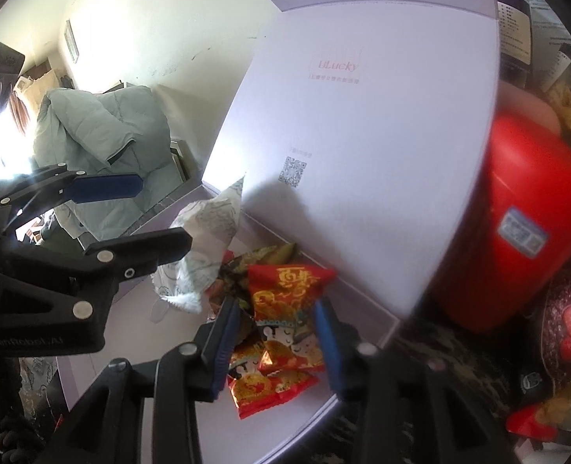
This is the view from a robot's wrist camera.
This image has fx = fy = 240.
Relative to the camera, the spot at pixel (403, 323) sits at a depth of 117 mm.
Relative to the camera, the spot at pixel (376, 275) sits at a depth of 127 mm.
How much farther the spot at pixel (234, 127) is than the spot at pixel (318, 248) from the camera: 58 mm.
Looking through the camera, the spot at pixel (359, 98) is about 134 mm away.
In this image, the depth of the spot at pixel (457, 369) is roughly 130 mm.
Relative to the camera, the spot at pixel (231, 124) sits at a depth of 214 mm.
